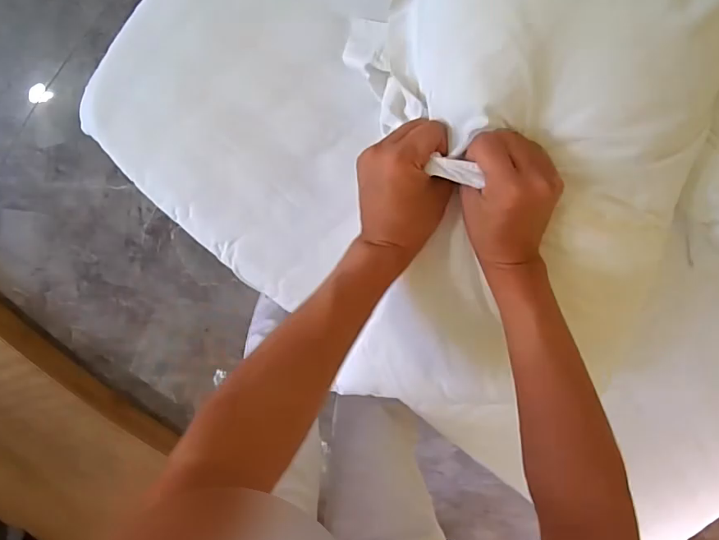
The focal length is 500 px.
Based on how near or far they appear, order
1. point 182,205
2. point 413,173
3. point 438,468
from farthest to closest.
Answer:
point 438,468, point 182,205, point 413,173

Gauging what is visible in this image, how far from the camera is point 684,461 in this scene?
2.902 ft

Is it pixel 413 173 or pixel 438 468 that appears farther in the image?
pixel 438 468

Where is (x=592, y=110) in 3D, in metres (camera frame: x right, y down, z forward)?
(0.204, -0.142, 0.393)

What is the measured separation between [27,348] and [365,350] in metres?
1.202

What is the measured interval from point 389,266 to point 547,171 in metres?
0.155

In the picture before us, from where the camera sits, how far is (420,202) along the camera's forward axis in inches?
16.41

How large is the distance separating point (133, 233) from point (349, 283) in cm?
97.1

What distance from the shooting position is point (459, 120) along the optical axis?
1.321 ft

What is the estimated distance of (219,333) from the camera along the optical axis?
1.285m

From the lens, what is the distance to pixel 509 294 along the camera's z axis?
417 mm

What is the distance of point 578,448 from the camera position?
351 mm

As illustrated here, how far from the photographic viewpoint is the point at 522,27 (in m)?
0.362

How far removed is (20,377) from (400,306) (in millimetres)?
1262

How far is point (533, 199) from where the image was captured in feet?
1.231

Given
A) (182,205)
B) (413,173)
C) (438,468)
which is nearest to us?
(413,173)

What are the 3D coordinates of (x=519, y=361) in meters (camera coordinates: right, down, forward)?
(0.140, 0.079, 0.418)

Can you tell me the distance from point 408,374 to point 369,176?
0.812 feet

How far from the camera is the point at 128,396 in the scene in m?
1.495

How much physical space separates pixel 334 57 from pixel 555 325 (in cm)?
35.1

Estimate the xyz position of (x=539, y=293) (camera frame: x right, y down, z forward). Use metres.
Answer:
(0.153, 0.019, 0.411)
